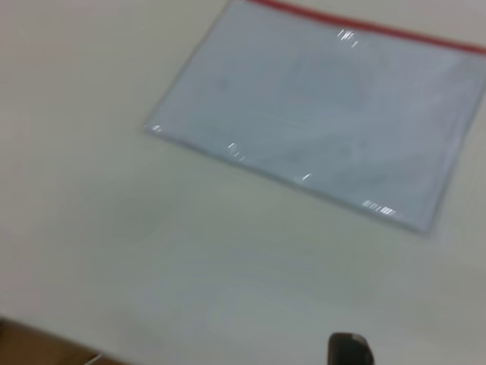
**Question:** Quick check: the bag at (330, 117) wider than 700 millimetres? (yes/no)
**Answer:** No

